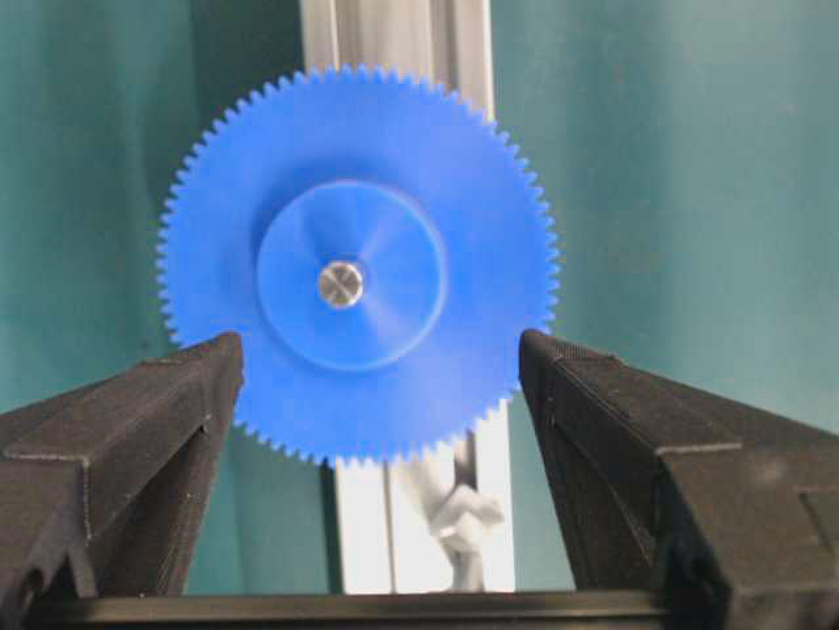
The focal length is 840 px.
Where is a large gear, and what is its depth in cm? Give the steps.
Location: (395, 361)
Edges: (160, 263), (551, 263)
Apparent size = 551 - 160 = 391 px
Physical size ≈ 12.4 cm
Distance from the camera = focal length * physical size / apparent size = 840 * 12.4 / 391 = 26.6 cm
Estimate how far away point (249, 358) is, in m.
0.27
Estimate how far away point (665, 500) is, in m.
0.10
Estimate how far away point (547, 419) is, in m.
0.15
